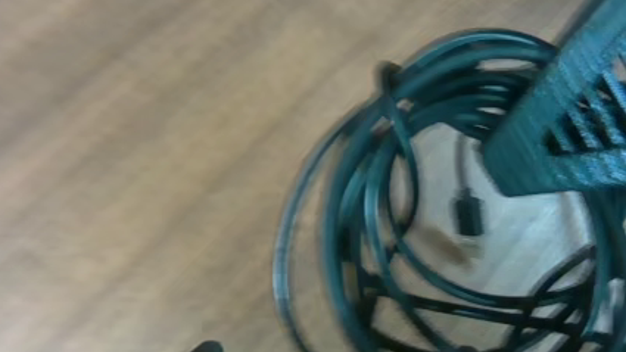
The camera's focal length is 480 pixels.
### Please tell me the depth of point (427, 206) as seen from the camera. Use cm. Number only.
24.0

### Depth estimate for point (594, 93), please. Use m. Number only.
0.101

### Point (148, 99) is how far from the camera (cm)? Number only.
27.1

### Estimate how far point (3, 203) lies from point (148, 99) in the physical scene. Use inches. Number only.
3.5

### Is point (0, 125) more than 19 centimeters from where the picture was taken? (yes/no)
yes

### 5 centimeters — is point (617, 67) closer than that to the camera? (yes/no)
no

